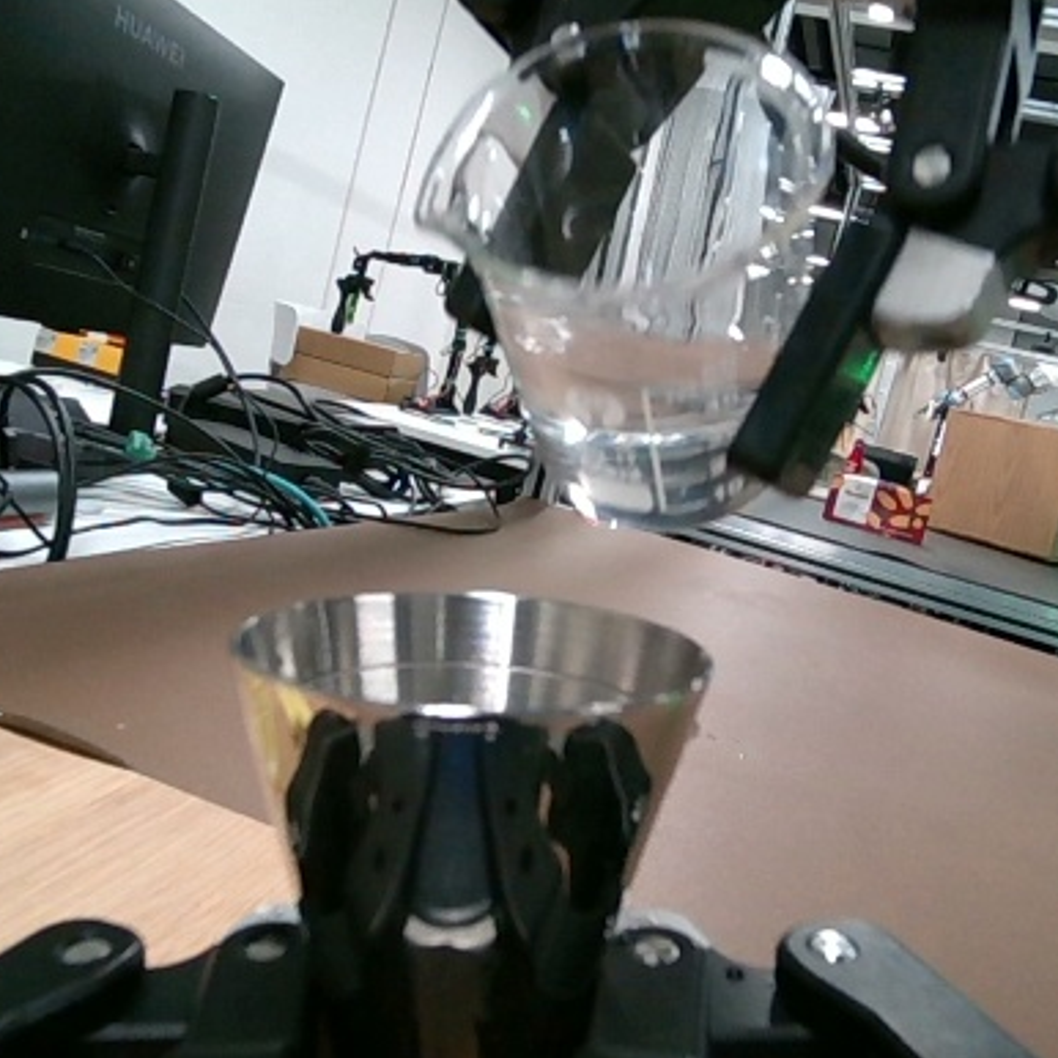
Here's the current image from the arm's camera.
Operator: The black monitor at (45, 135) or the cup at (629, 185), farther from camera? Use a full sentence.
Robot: Between the black monitor at (45, 135) and the cup at (629, 185), the greater distance from the camera belongs to the black monitor.
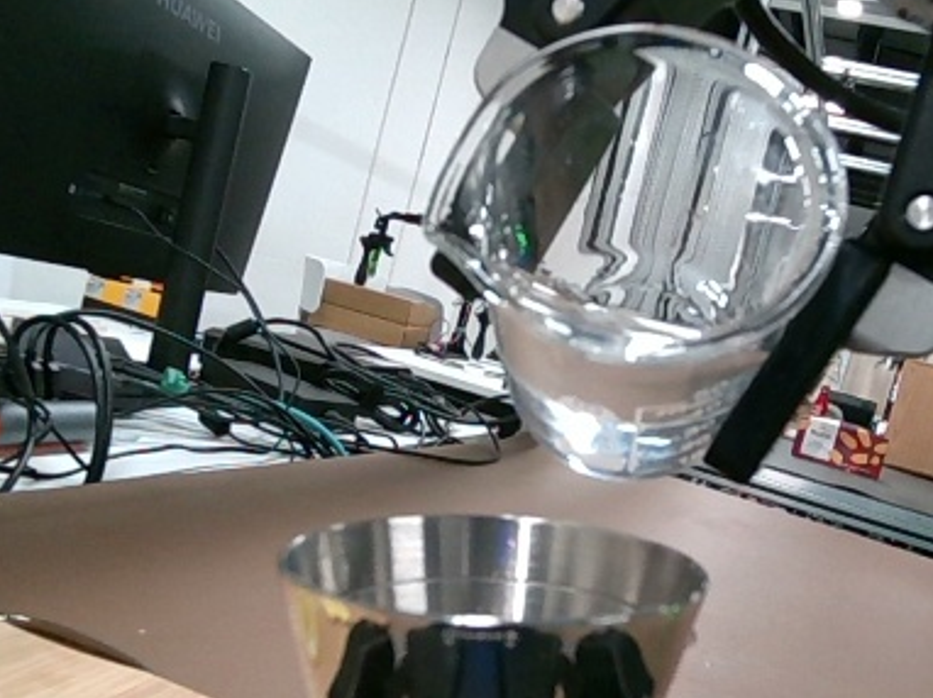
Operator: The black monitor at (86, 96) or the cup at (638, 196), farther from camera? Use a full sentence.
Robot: Between the black monitor at (86, 96) and the cup at (638, 196), the greater distance from the camera belongs to the black monitor.
